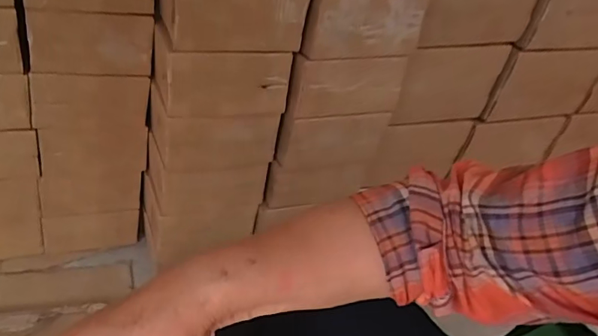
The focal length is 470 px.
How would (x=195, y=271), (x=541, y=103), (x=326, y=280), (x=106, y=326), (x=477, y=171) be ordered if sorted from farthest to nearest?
(x=541, y=103)
(x=477, y=171)
(x=326, y=280)
(x=195, y=271)
(x=106, y=326)

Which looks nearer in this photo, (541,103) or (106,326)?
(106,326)

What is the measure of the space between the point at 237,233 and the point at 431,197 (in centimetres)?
55.5

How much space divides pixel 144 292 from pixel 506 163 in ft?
3.567

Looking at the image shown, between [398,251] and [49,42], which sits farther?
[49,42]

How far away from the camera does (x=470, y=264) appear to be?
0.317 m

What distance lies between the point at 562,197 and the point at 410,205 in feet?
0.282

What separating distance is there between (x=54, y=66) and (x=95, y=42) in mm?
71

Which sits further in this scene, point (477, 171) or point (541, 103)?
point (541, 103)

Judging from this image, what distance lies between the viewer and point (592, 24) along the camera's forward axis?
3.484ft

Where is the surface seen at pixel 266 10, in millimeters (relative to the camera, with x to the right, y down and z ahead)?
(-46, -215, 646)

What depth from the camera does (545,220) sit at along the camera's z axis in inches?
11.58

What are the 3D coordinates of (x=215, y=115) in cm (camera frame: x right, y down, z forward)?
(-12.7, -7.9, 69.7)

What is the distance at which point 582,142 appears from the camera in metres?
1.264

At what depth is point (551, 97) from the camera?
1134 millimetres

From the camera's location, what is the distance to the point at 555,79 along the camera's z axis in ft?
3.632

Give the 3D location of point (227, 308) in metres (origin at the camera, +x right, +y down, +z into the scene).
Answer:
(-0.042, 0.082, 0.270)

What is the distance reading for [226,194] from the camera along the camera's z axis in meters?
0.795

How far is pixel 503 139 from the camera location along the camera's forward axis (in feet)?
3.722

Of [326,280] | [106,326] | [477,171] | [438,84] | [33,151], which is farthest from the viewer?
[438,84]

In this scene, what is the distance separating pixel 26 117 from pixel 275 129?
1.297 ft

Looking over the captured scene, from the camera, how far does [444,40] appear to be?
865 mm

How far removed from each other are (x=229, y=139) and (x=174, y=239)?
210mm
